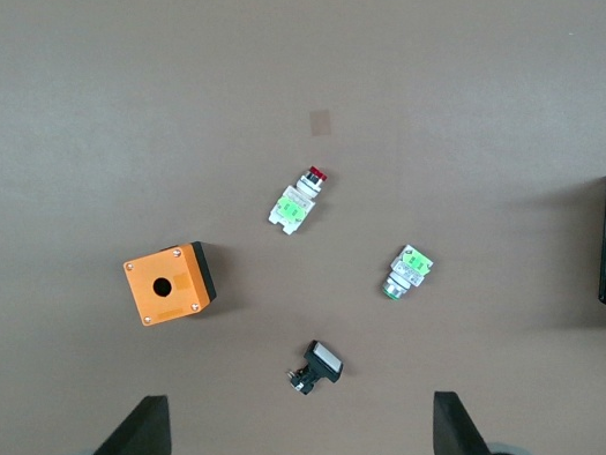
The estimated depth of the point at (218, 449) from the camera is 593 millimetres.
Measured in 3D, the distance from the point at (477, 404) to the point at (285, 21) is 529 millimetres.
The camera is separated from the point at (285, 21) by 530 millimetres.
